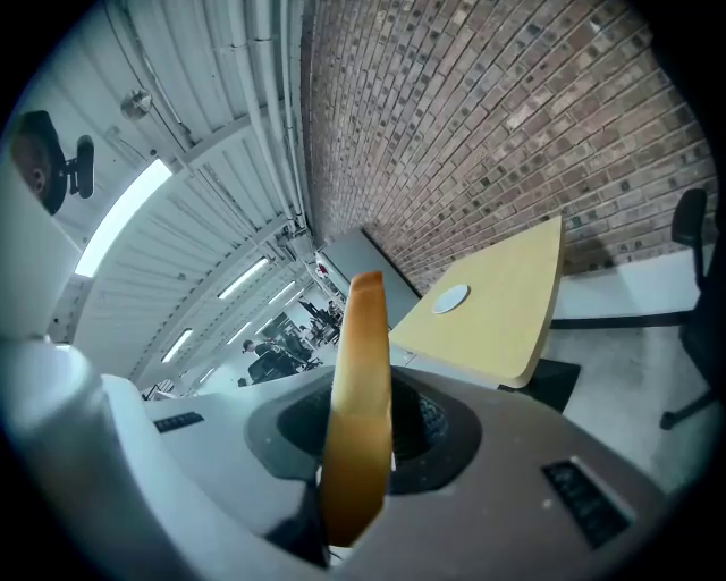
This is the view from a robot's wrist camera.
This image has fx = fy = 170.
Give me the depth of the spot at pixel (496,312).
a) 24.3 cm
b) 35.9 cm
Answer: b)
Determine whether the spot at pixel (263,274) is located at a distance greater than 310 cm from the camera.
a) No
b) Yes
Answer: b)
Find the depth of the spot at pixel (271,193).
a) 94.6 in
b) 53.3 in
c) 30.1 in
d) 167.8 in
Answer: a)
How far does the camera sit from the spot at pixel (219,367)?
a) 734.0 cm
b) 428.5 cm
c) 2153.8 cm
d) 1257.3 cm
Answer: b)
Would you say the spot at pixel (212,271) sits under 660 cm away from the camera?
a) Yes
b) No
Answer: a)
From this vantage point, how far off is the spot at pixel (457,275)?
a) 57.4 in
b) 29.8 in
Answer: b)
